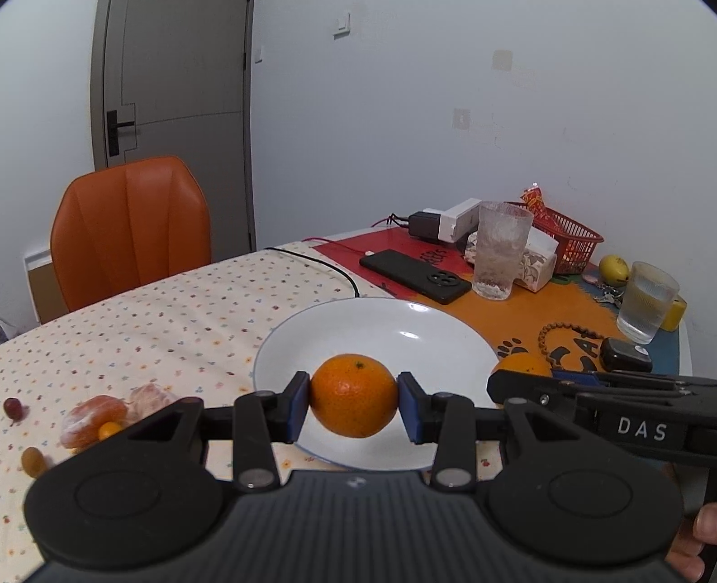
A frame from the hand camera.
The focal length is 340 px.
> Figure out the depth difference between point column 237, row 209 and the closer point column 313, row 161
0.543 metres
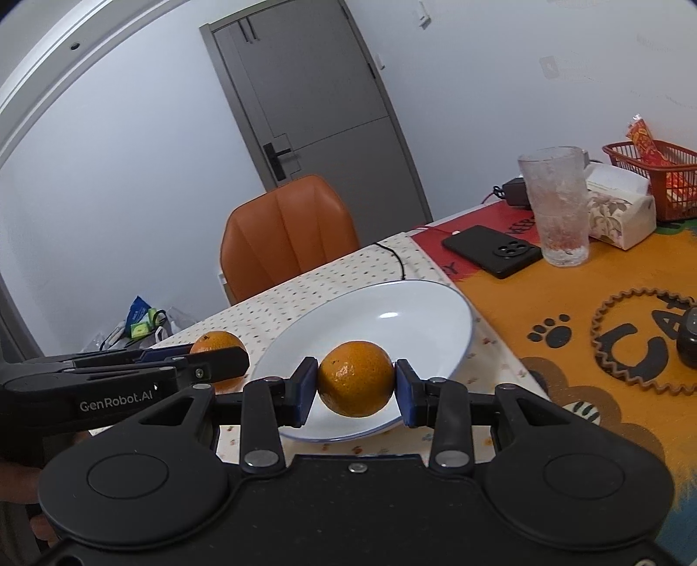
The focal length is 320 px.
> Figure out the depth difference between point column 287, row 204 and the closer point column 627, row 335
0.874 metres
